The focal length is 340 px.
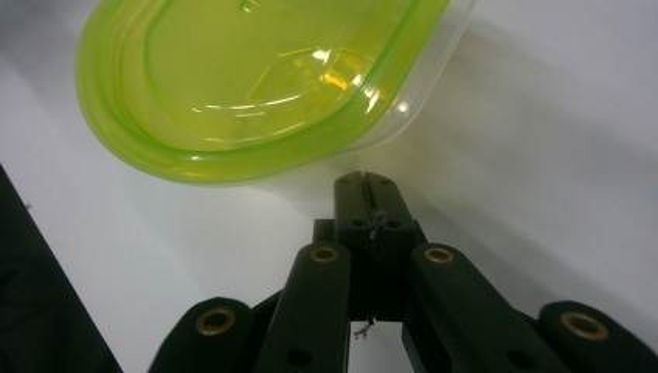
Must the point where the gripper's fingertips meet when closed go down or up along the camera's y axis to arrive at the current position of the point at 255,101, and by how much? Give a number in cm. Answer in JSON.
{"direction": "up", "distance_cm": 4.5}

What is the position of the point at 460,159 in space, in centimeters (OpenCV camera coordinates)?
(4.7, -1.0, 12.1)

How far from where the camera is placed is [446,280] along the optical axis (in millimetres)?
64

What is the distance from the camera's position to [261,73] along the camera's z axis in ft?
0.531

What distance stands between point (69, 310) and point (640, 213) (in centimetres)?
28.5

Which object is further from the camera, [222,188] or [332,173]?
[222,188]

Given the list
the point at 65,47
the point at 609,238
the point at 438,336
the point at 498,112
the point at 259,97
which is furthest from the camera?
the point at 65,47

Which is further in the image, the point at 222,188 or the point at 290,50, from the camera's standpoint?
the point at 290,50

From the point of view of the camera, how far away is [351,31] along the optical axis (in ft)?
0.509

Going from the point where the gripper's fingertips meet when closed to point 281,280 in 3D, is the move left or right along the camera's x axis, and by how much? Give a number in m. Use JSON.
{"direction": "left", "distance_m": 0.026}

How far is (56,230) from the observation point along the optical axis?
0.531ft

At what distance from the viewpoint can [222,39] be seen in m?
0.177

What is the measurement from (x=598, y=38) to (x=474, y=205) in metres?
0.079

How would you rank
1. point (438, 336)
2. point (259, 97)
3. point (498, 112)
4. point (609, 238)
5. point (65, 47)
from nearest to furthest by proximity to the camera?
point (438, 336) < point (609, 238) < point (498, 112) < point (259, 97) < point (65, 47)

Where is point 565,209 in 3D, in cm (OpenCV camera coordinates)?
(7.5, 0.7, 10.6)

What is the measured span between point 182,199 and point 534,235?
0.137 meters

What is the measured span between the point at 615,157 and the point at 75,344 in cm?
28.0

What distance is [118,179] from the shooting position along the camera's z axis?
163mm

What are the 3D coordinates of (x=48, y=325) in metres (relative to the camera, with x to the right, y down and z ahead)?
(-0.169, 0.084, 0.203)

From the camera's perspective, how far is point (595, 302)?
96 millimetres

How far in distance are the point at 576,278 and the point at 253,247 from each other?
0.107 meters

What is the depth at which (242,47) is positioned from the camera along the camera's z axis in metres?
0.171

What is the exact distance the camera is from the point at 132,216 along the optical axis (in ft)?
0.500

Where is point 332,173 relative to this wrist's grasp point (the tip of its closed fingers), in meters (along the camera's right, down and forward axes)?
(-0.007, -0.011, 0.007)

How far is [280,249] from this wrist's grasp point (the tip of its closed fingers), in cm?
3.6

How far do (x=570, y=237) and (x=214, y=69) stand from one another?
0.167 m

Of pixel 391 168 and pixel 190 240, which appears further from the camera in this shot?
pixel 190 240
